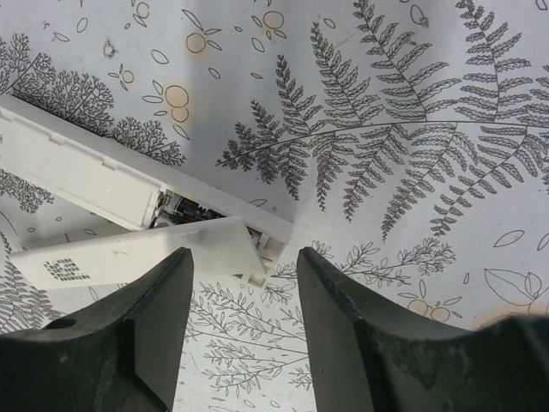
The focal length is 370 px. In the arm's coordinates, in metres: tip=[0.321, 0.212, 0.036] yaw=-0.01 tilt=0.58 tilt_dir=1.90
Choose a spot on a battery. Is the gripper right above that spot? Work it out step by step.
Battery: pixel (180, 206)
Where the gripper would land: (247, 250)
Error right in the image ≈ -0.030 m
Error up in the image ≈ 0.016 m
Image right, in the arm's axes = (cos(yaw), sin(yaw)) = (cos(-0.01), sin(-0.01)) = (1.000, -0.010)
Image up, in the arm's axes = (-sin(yaw), cos(yaw)) = (0.010, 1.000)
Move = error right × image right + error up × image up = -0.030 × (1.000, -0.010) + 0.016 × (0.010, 1.000) = (-0.030, 0.016) m
Target = tip + move = (0.321, 0.212) + (-0.030, 0.016) = (0.291, 0.228) m
Length of the move = √((-0.030)² + 0.016²) = 0.034 m
Lined up (within 0.02 m)? 0.034 ≥ 0.02, so no
